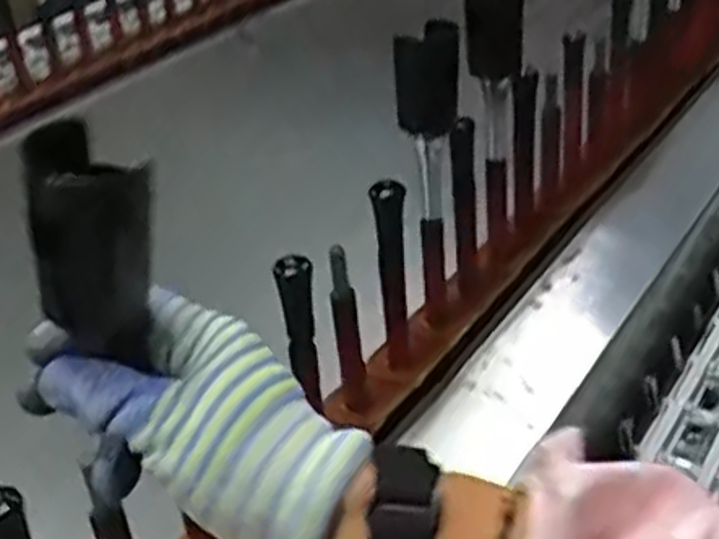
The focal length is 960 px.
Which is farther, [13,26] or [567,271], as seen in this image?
[13,26]

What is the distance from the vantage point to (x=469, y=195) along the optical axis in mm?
715

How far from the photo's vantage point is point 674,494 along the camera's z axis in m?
0.315

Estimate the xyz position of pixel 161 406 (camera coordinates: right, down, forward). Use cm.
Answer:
(-7.3, 5.1, 35.8)

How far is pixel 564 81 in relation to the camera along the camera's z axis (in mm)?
817

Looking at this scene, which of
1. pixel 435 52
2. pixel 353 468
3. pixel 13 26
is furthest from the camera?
pixel 13 26

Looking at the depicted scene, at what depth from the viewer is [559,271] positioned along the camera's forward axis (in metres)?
0.789

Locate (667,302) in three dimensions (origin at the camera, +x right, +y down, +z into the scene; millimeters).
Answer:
(300, 32, 926)

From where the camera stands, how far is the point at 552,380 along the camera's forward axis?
687mm

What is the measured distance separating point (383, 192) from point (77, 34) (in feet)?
2.303

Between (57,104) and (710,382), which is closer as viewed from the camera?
(710,382)

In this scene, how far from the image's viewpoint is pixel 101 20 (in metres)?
1.201

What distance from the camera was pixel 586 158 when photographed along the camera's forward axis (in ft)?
2.819

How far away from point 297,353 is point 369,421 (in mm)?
94

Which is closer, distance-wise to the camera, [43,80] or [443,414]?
[443,414]

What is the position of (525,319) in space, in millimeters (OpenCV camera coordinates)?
(132, 39, 760)

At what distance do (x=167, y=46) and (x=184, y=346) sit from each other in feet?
3.309

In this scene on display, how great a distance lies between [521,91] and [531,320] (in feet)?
0.591

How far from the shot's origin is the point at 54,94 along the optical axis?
3.882ft

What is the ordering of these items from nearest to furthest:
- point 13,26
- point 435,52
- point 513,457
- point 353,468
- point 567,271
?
1. point 353,468
2. point 435,52
3. point 513,457
4. point 567,271
5. point 13,26

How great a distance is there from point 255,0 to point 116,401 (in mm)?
1244

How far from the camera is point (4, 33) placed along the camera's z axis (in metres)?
1.095

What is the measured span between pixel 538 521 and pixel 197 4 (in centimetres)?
116.8
